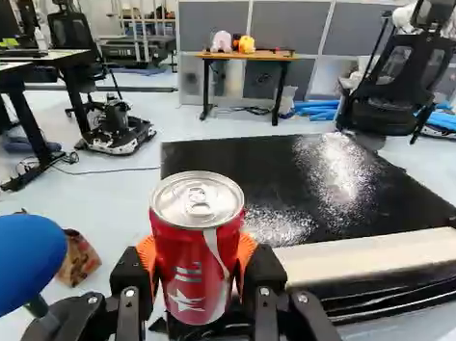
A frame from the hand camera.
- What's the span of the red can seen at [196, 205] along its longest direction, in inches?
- Roughly 4.5 in.
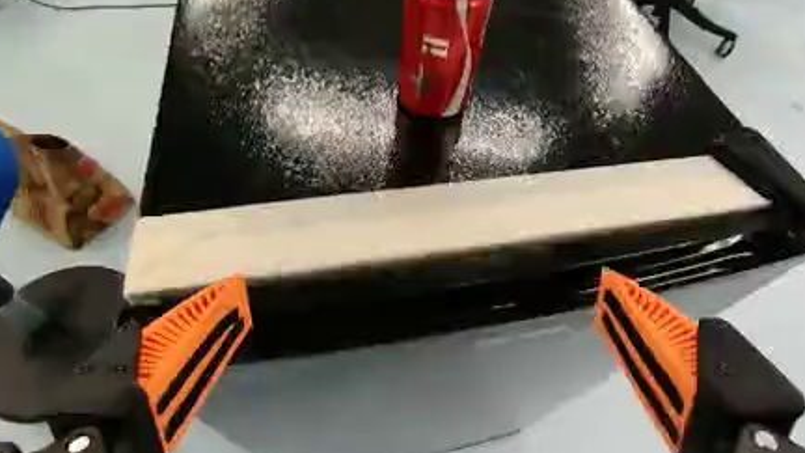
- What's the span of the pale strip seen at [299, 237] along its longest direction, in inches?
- Roughly 16.5 in.
